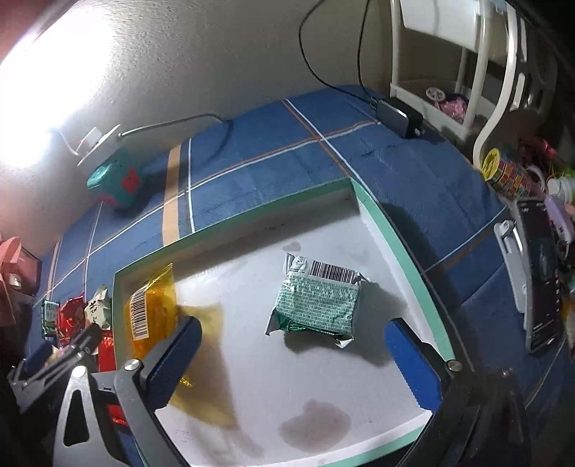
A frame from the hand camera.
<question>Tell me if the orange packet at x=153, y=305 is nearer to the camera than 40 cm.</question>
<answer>Yes</answer>
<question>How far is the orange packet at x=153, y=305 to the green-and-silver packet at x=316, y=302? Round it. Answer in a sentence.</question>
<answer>A straight line from the orange packet at x=153, y=305 to the green-and-silver packet at x=316, y=302 would be 13 cm long.</answer>
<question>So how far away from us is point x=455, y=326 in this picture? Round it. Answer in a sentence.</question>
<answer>In camera coordinates, point x=455, y=326 has a depth of 15 cm.</answer>
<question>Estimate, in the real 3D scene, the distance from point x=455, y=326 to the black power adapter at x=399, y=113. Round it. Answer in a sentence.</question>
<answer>Going straight from point x=455, y=326 to the black power adapter at x=399, y=113 covers 28 cm.</answer>
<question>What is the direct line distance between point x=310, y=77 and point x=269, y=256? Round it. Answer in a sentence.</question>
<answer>Measured in 3D, the distance from point x=310, y=77 to point x=269, y=256 is 37 cm.</answer>
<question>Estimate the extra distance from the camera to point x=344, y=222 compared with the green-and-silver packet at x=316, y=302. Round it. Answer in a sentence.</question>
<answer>The distance from the camera to point x=344, y=222 exceeds that to the green-and-silver packet at x=316, y=302 by 6 cm.</answer>
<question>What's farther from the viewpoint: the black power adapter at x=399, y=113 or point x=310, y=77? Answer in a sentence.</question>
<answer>From the camera's viewpoint, the farther of the black power adapter at x=399, y=113 and point x=310, y=77 is point x=310, y=77.</answer>
